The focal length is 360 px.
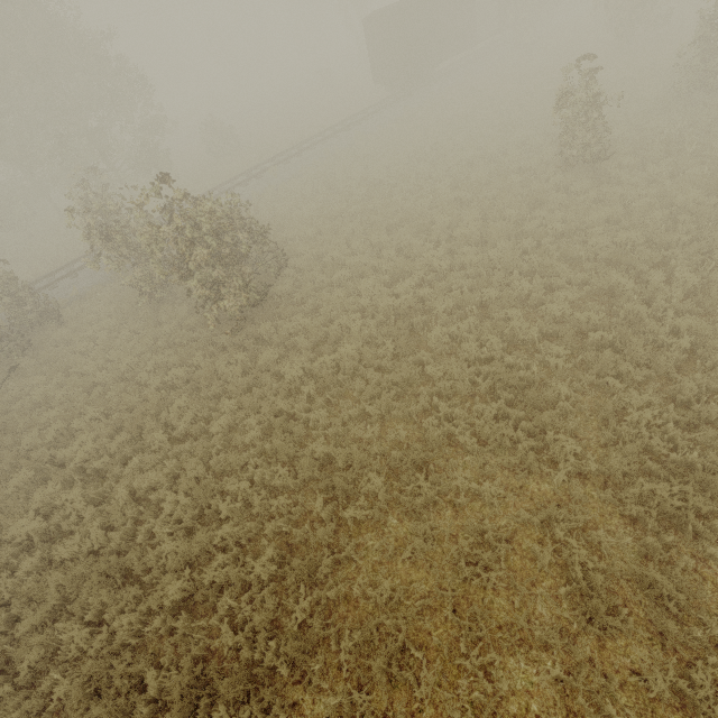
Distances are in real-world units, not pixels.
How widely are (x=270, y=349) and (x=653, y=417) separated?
30.0 ft

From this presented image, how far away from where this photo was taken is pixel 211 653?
6062 millimetres

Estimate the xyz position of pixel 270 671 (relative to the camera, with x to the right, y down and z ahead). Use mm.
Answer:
(-1383, 4906, 5637)

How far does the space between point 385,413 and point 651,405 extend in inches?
208

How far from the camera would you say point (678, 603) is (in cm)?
498

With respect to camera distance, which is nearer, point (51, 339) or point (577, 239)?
point (577, 239)

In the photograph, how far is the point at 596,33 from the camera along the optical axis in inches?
1019

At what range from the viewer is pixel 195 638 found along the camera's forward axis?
619 cm

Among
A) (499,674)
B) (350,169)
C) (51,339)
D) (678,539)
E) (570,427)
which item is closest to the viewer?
(499,674)

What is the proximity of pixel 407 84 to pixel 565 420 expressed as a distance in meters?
28.1

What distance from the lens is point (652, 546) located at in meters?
5.35

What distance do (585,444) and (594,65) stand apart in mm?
25052

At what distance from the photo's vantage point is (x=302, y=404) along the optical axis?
8914mm

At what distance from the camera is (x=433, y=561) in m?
6.16

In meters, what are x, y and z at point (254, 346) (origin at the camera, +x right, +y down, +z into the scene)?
(-3.30, -0.41, 11.30)

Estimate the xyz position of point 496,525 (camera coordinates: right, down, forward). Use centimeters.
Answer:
(241, 292, 630)

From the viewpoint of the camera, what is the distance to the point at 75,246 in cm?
2219

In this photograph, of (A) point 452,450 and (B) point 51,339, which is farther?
(B) point 51,339

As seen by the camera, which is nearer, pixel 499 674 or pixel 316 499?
pixel 499 674

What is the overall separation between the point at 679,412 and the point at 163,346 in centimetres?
1426

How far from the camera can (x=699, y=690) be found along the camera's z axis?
170 inches

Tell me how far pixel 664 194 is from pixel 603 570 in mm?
11862

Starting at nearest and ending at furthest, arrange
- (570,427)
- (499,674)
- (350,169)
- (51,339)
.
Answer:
(499,674)
(570,427)
(51,339)
(350,169)
